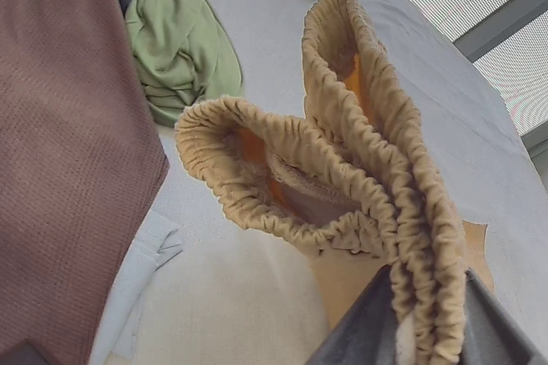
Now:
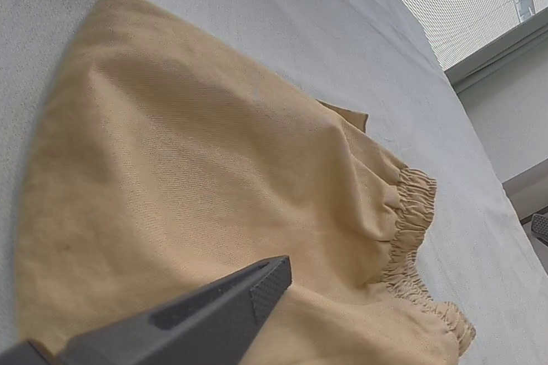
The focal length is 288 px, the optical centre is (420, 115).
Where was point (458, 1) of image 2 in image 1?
[538, 72]
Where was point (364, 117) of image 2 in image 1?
[484, 228]
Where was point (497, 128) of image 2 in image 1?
out of view
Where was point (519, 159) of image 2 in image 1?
out of view
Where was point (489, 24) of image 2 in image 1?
out of view
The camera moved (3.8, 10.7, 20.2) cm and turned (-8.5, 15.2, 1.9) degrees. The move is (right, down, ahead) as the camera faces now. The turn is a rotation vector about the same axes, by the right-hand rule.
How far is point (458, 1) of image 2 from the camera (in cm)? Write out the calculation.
Same point in image 1: (538, 72)
Lens distortion: too large to triangulate
Depth ≈ 160.7 cm
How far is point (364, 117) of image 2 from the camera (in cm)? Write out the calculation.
Same point in image 1: (484, 228)
Lens distortion: too large to triangulate
Depth ≈ 26.7 cm
